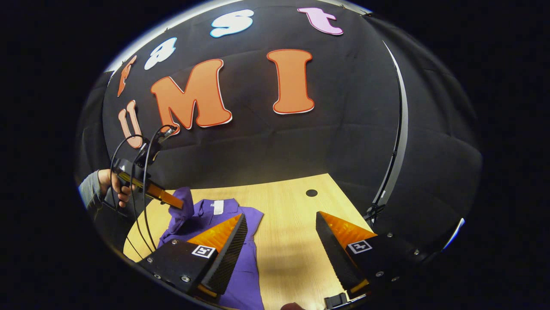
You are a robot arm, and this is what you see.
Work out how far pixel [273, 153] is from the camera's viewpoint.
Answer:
607mm
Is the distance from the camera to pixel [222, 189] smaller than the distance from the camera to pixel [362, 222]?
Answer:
no
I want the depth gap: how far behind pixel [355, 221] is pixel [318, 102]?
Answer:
78mm
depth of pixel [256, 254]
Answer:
329mm
